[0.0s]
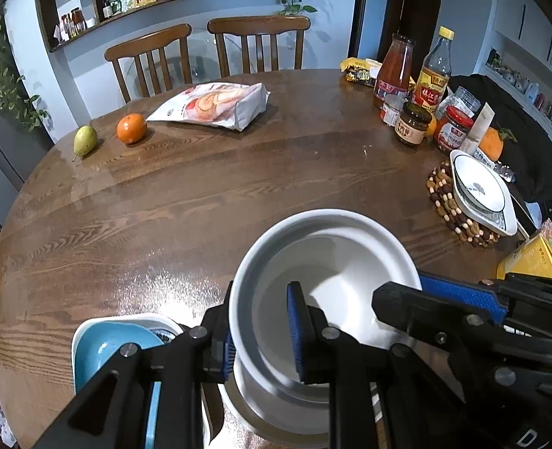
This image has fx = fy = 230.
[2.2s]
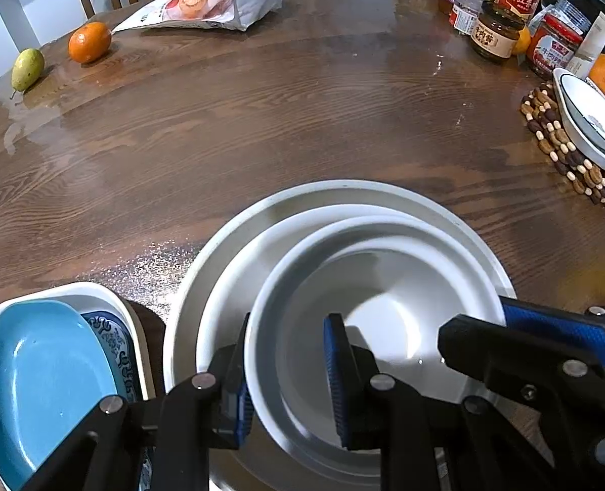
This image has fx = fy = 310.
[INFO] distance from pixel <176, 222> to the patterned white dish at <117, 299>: 6.8 cm.
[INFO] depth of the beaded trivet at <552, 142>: 21.6 cm.
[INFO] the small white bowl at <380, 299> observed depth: 13.1 cm.
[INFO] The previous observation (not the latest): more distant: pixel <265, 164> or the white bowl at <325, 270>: Pixel <265, 164>.
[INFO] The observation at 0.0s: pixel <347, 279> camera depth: 12.9 cm.
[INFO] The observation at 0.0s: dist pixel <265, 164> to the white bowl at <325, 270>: 22.8 cm.
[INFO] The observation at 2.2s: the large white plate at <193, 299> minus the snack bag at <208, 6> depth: -14.1 cm.
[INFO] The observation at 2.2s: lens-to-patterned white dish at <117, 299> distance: 13.7 cm.
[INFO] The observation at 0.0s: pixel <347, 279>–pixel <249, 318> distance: 6.7 cm.
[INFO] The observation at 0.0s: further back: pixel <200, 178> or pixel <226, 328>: Pixel <200, 178>.
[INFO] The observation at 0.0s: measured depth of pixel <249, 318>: 8.8 cm.
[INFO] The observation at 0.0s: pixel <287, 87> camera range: 48.1 cm.
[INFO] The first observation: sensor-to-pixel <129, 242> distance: 25.1 cm.
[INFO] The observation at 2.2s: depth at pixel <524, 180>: 21.0 cm.
